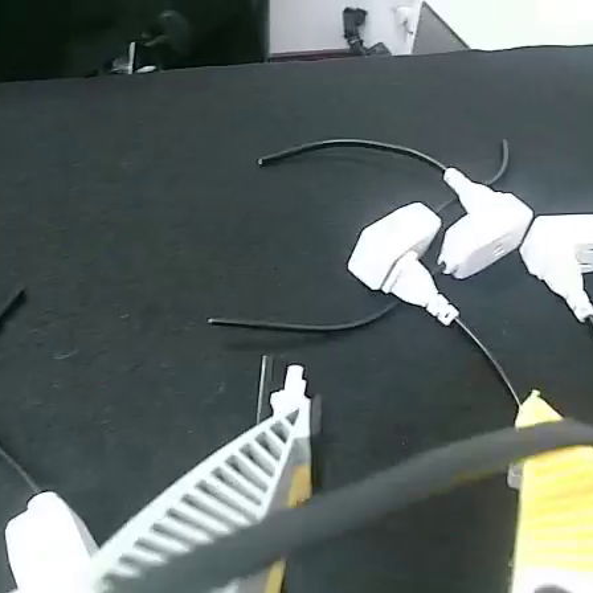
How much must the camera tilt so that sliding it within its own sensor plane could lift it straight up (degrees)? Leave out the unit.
49
